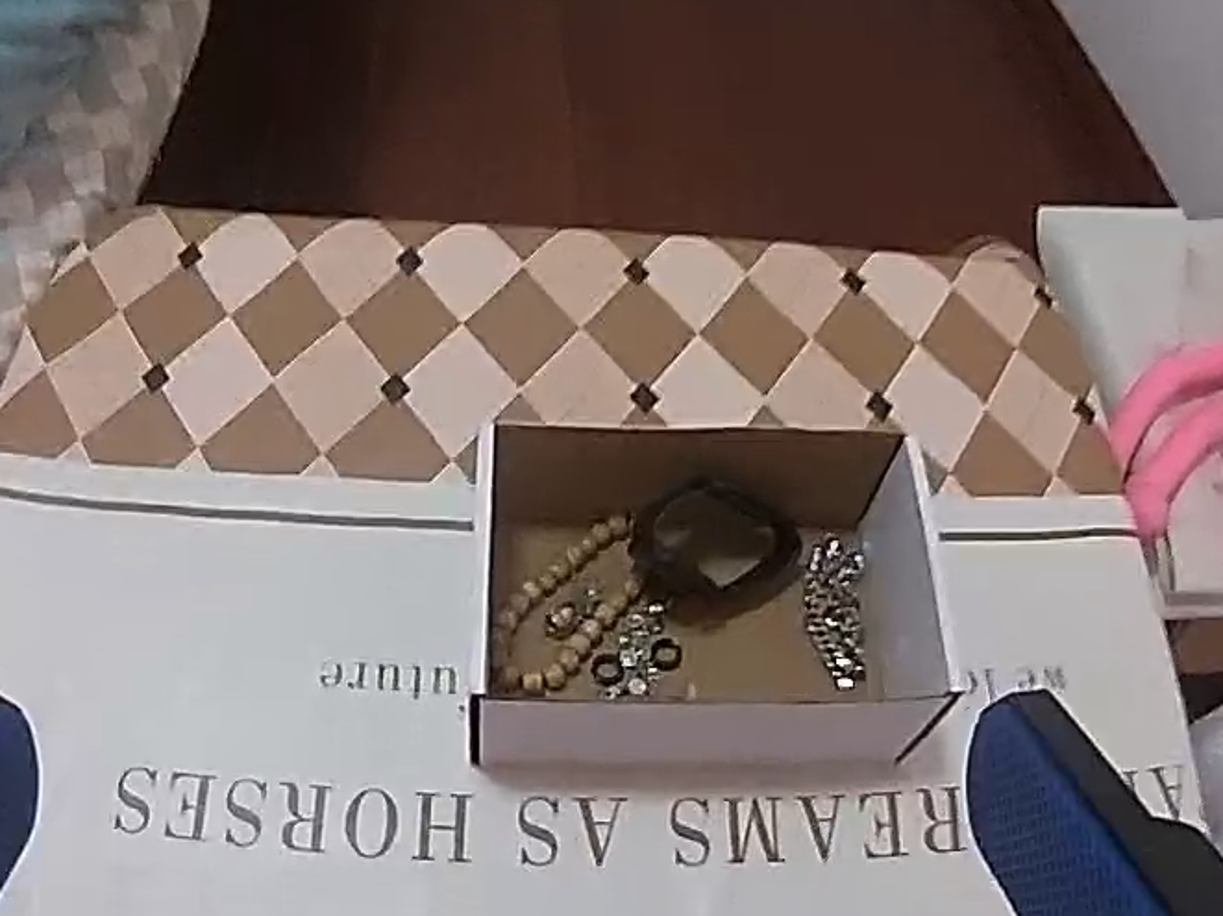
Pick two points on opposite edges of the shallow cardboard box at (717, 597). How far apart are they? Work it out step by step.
Real size ~ 13.6 cm
Endpoints: (717, 430), (717, 767)
Apparent size = 767 - 430 = 337 px
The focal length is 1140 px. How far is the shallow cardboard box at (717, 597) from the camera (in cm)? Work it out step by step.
Distance from the camera = focal length * real size / apparent size = 1140 * 13.6 / 337 = 46.0 cm
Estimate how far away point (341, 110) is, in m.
1.380
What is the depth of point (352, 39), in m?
1.478
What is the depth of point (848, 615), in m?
0.468
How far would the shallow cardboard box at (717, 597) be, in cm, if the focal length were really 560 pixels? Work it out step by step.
Distance from the camera = focal length * real size / apparent size = 560 * 13.6 / 337 = 22.6 cm
